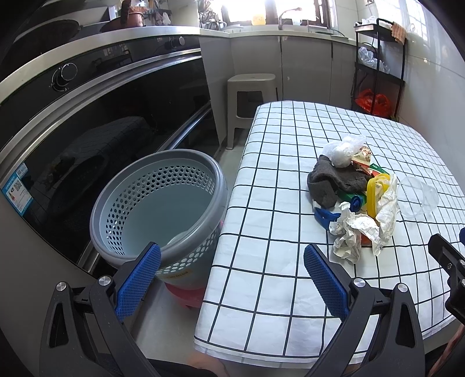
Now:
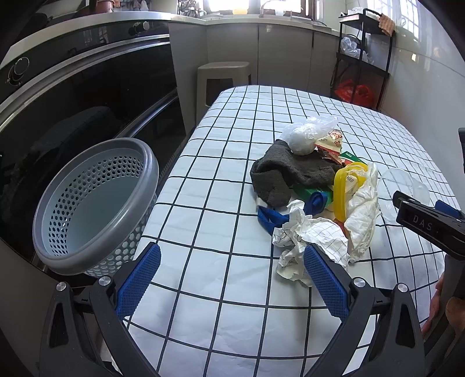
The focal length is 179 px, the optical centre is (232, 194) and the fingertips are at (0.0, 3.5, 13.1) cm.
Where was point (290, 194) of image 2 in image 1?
[336, 198]
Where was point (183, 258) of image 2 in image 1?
[263, 248]
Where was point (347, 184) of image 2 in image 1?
[376, 190]
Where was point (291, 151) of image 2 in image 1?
[333, 165]
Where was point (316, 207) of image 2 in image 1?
[355, 207]
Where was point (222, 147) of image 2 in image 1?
[276, 160]
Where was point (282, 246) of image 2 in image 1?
[336, 234]
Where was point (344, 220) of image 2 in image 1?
[375, 215]
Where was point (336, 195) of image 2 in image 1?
[369, 198]
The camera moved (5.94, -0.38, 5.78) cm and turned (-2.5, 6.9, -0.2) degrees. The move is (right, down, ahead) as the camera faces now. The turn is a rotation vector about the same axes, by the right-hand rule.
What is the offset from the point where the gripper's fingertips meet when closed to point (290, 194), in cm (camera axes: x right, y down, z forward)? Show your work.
In image 1: (336, 198)
Lens distortion: too large to triangulate
Depth by eye ~ 18.6 cm
Right of the camera ~ 6.2 cm
Down from the camera ~ 0.0 cm
Offset = (right, down, depth) - fingertips = (6.2, 0.0, 18.6) - (0.0, 3.5, 13.1) = (6.2, -3.5, 5.5) cm
Would the fingertips close on that exact spot? no
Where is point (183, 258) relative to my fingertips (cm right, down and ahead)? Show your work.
In image 1: (263, 248)
Lens distortion: too large to triangulate
Depth by eye ~ 15.8 cm
Right of the camera ~ -4.7 cm
Down from the camera ~ 6.2 cm
Offset = (right, down, depth) - fingertips = (-4.7, 6.2, 15.8) - (0.0, 3.5, 13.1) = (-4.7, 2.7, 2.7) cm
Would the fingertips close on that exact spot? no
